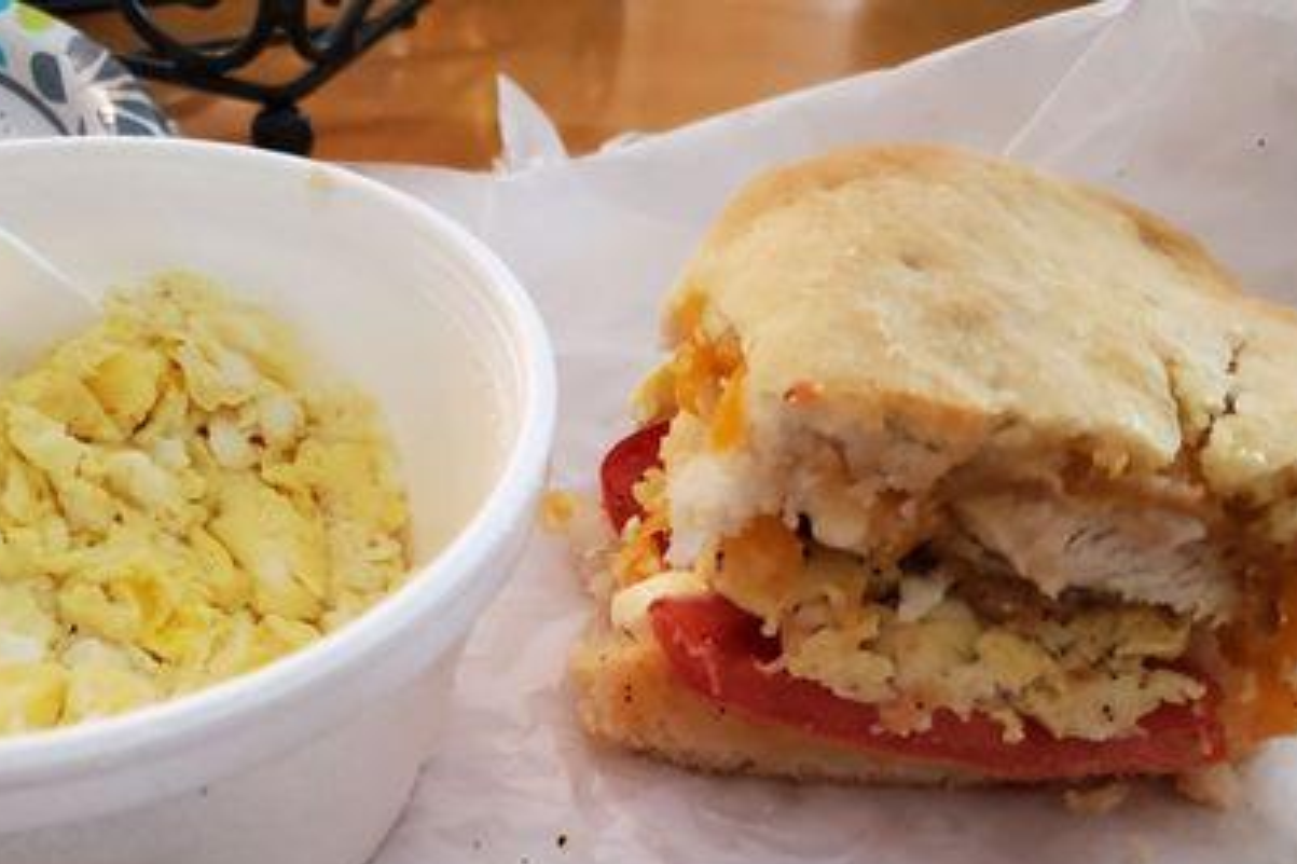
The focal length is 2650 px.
**Question:** Need depth of the biscuit sandwich from the camera. Give it in centimeters.
**Answer:** 29.5

**Question:** Find the distance between the biscuit sandwich located at (984, 490) and the tomato slice located at (949, 736). Give it in centimeters.
**Answer:** 2.9

**Question:** For the log: distance between the spot at (739, 629) and the spot at (347, 444) (centimeters)?
**Answer:** 5.0

**Question:** Let me know the depth of the tomato slice located at (949, 736). Give it in centimeters.
**Answer:** 30.1

**Question:** Estimate depth: the spot at (447, 409). Give it in centimeters.
**Answer:** 29.4

**Question:** In this picture, how far from the camera is the spot at (1295, 661) (centimeters)?
**Answer:** 30.4

**Question:** What's the z-distance of the spot at (347, 444) from the camera (centimeters)?
**Answer:** 29.7

**Question:** If you measured straight from the spot at (447, 409) to the spot at (1295, 661) with a ruler, what would you get (centimeters)?
**Answer:** 10.1

